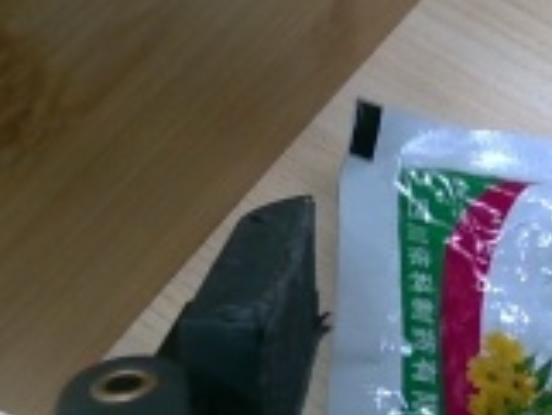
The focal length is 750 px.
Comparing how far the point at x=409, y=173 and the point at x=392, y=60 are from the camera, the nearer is the point at x=409, y=173.
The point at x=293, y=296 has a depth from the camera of 8 centimeters.
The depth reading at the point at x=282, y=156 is 15 centimeters.
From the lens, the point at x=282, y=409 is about 8 centimeters away.
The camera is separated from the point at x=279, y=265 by 8 centimeters.
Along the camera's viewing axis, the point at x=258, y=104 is 13 centimeters out.
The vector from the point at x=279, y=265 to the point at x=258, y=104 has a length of 6 centimeters.
